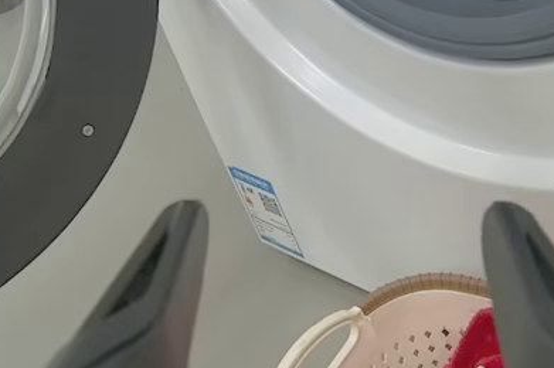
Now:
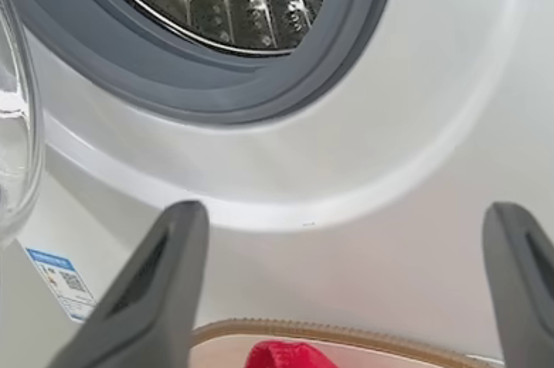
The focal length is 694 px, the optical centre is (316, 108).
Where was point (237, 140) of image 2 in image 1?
[490, 79]
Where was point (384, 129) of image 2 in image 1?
out of view
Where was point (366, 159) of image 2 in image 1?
out of view
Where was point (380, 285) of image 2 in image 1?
out of view
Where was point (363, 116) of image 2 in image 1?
out of view
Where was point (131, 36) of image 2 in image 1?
out of view
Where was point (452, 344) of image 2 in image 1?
out of view
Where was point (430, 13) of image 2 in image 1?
out of view
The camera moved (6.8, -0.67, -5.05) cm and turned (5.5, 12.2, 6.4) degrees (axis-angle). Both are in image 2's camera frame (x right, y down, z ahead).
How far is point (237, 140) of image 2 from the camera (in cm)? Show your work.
Same point in image 1: (490, 79)
Lens distortion: small
Corrected for the turn = (490, 79) rotated by (-5.5, -12.2, -6.4) degrees = (338, 135)
Shift in x = 338 - 237 = 101 px
Pixels from centre = 338 - 316 = 22 px
Depth = (focal length * move right - pixels from centre * move ahead) / shift = (694 * 6.8 - 22 * (-5.05)) / 101 = (4719.2 - (-111.1)) / 101 = 4830.3 / 101 = 47.8 cm
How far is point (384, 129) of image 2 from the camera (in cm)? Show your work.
Same point in image 1: out of view, so can't triangulate
Depth ~ 41.2 cm
